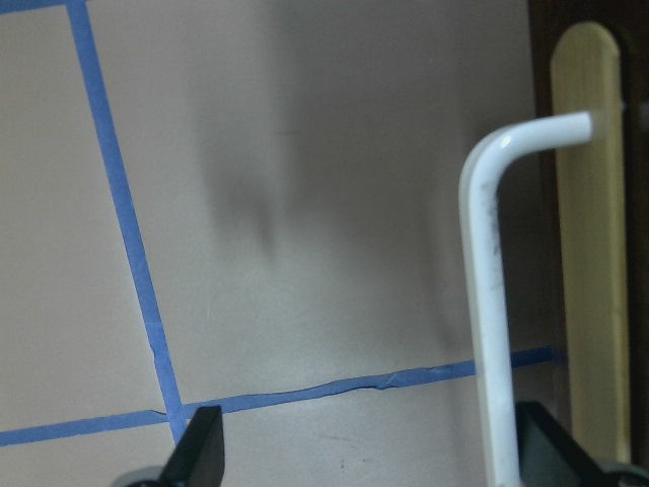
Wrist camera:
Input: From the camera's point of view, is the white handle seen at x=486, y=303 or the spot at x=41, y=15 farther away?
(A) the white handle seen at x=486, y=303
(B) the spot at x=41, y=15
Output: B
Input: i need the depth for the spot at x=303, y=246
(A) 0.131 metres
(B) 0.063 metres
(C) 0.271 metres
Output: C
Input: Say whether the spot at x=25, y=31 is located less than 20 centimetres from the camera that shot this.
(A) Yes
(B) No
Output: B
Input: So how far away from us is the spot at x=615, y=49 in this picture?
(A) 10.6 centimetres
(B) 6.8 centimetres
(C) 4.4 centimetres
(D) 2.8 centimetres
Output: A
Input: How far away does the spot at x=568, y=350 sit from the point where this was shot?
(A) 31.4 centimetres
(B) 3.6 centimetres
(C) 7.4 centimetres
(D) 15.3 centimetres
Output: D
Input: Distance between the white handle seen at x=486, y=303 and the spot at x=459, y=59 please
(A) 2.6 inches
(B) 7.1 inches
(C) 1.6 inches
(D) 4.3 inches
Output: B
